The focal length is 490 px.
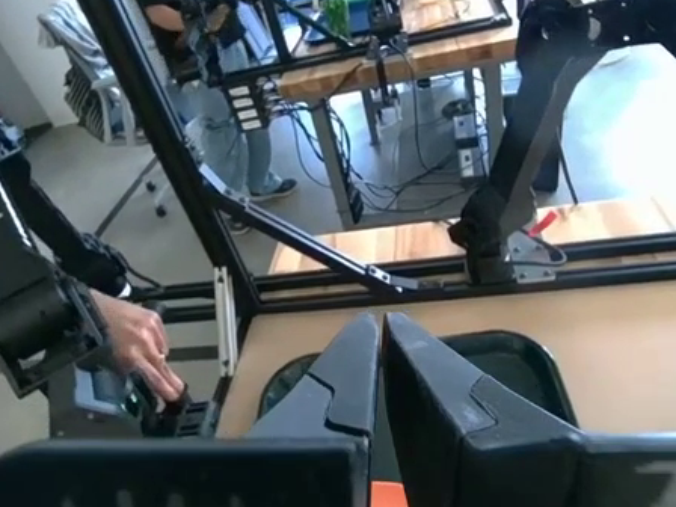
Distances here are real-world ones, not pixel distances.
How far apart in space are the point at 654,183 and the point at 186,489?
8.627ft

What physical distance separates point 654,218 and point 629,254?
93 mm

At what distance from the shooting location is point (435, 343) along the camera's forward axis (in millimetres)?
88

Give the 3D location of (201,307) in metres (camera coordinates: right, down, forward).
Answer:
(-0.228, 0.089, 0.822)

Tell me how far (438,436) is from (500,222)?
1.800 feet

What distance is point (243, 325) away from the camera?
31.47 inches

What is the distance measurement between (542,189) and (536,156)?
6.338ft

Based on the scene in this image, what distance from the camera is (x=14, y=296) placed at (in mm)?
339

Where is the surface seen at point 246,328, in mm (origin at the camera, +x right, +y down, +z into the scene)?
(-149, 122, 804)

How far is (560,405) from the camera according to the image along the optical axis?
22.19 inches

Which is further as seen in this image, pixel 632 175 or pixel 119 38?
pixel 632 175

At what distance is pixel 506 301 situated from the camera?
740 millimetres

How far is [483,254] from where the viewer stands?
0.666 meters

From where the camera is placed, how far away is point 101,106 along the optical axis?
2.643 m

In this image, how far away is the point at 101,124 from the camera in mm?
2706

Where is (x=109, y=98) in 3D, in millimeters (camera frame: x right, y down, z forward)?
(-1211, -819, 2602)

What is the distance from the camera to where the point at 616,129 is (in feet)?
8.738

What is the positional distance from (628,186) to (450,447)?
2548 mm

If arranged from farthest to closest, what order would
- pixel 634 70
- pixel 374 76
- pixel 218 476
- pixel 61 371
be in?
pixel 634 70, pixel 374 76, pixel 61 371, pixel 218 476

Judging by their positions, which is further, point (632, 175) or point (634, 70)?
point (634, 70)

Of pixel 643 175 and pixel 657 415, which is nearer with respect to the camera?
pixel 657 415

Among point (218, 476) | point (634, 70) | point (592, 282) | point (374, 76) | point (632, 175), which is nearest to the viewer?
point (218, 476)

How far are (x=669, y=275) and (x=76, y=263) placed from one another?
89.5cm
